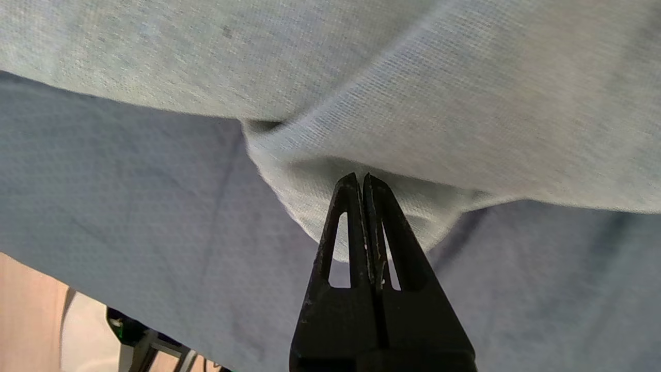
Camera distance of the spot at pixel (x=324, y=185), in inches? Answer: 5.8
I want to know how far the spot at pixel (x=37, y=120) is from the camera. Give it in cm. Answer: 23.0
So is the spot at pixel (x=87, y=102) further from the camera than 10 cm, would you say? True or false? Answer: true
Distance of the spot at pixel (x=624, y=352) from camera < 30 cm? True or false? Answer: true
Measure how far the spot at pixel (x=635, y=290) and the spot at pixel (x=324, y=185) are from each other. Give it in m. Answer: 0.176
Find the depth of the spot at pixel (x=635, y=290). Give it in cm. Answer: 17.5
